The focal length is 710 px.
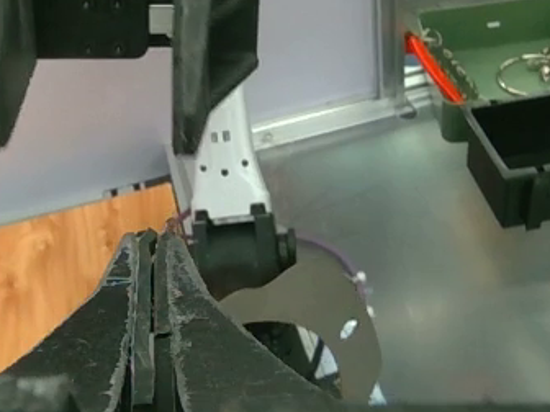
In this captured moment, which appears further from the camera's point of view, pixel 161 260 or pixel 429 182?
pixel 429 182

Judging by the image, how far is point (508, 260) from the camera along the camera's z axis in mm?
726

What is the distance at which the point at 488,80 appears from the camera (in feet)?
3.039

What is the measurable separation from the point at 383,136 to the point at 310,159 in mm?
94

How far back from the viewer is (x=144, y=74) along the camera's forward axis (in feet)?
2.735

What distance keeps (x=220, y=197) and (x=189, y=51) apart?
41.2 cm

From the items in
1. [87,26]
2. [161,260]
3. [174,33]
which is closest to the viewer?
[161,260]

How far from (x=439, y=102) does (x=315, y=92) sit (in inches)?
5.88

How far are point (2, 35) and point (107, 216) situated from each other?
2.261 ft

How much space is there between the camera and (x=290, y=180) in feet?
2.758

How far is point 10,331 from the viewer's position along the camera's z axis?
71.5cm

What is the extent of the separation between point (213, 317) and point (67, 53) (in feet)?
0.490

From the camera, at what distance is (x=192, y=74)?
16.1 centimetres

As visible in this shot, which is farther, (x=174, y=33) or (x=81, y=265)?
(x=81, y=265)

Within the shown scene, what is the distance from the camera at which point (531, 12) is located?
951mm

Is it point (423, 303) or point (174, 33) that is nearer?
point (174, 33)

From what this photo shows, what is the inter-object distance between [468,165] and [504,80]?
16.4cm

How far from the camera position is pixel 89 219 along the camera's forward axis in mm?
830

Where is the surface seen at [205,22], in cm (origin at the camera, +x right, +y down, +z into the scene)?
(-1.7, -4.3, 16.5)

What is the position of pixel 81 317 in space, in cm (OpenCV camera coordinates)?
(-2.7, 1.6, 9.6)

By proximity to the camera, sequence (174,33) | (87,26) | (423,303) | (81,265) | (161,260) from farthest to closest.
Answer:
(81,265) → (423,303) → (87,26) → (174,33) → (161,260)

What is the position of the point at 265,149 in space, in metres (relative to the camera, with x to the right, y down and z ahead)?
(-0.014, -0.071, 0.886)

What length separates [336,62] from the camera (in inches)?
35.28
